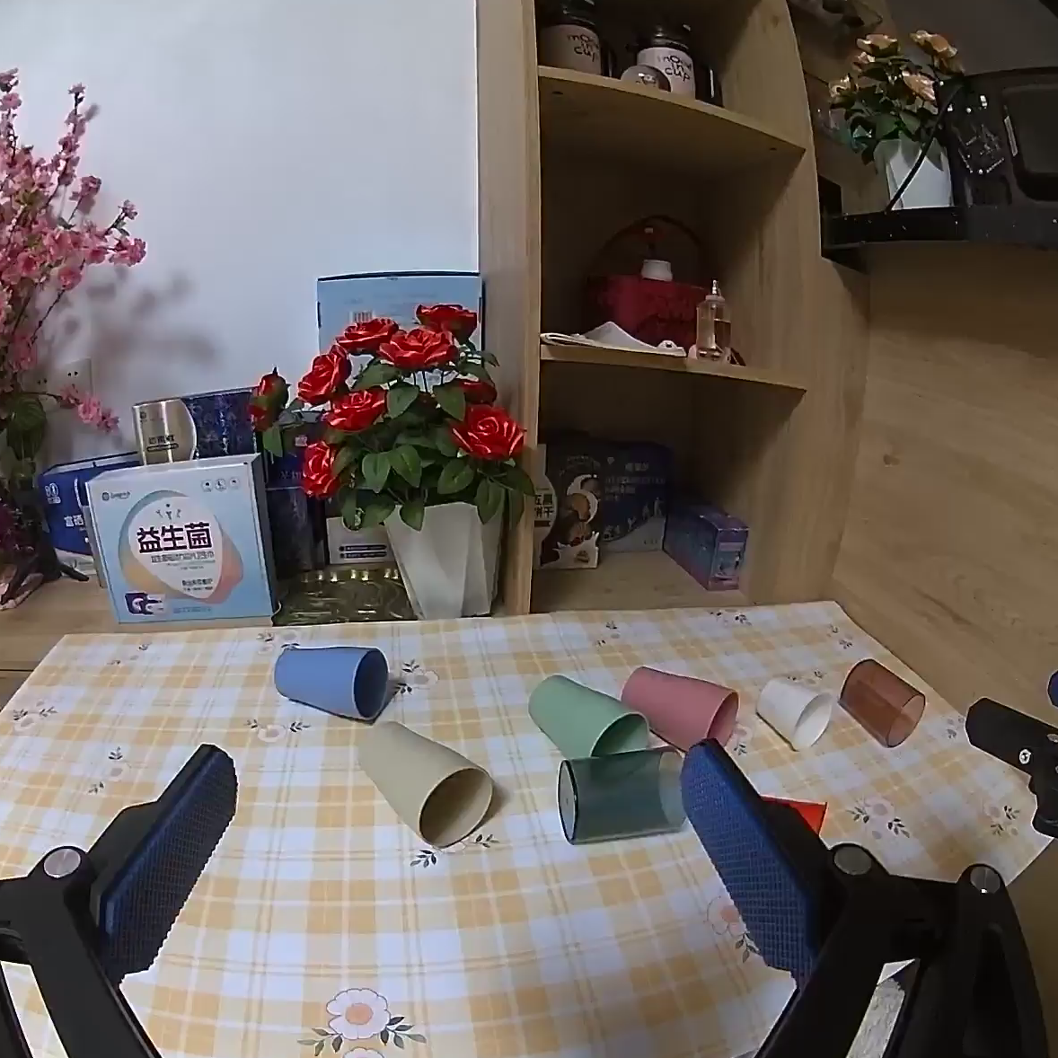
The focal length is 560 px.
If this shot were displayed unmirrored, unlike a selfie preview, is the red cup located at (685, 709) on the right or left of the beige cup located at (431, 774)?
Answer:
Right
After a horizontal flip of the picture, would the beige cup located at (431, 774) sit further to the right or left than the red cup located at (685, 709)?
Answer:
Right
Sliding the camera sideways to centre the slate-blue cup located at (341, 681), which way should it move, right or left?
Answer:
Left
